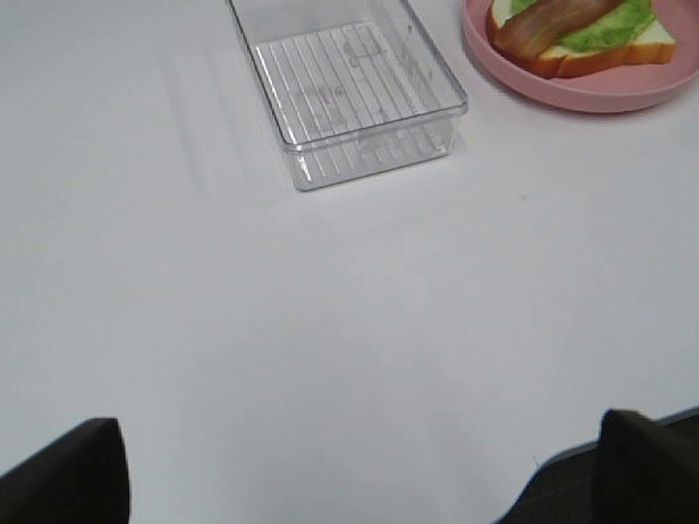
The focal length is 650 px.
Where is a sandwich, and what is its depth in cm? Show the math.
Pixel: (554, 38)
Edges: (489, 38), (673, 38)
Apparent size = 673 − 489 = 184 px
True size ≈ 14.6 cm
Distance = focal length × true size / apparent size = 650 × 14.6 / 184 = 51.6 cm
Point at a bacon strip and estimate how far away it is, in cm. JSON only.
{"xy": [527, 33], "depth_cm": 52.1}
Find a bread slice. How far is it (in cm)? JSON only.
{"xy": [654, 46], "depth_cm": 52.8}
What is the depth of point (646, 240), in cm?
44.5
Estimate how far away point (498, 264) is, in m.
0.434
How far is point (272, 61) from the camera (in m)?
0.548
